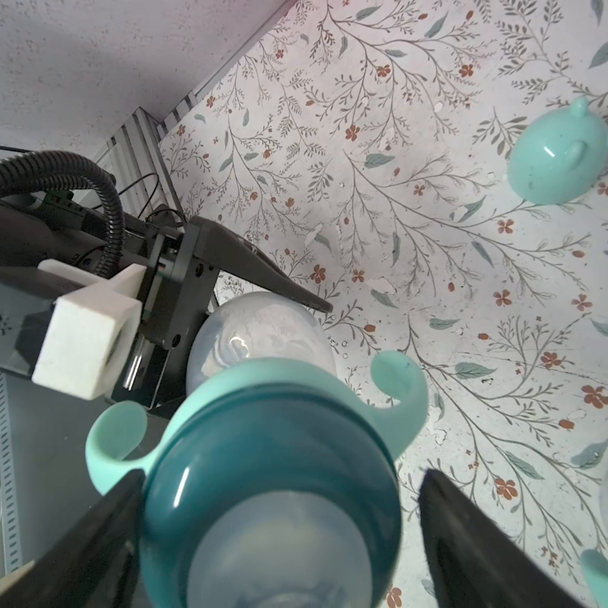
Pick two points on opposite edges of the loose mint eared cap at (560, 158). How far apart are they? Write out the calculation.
Real size: about 6.8 cm
Edge pixels: (531, 123), (587, 190)
Apparent size = sqrt((587 - 531)^2 + (190 - 123)^2) = 87 px
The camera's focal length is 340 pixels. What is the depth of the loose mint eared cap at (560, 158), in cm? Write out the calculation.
Depth = focal length * real size / apparent size = 340 * 6.8 / 87 = 26.6 cm
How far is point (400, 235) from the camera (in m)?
0.353
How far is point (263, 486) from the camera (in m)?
0.080
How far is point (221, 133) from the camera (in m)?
0.501
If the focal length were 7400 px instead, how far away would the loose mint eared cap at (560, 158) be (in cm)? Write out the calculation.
Depth = focal length * real size / apparent size = 7400 * 6.8 / 87 = 578.4 cm
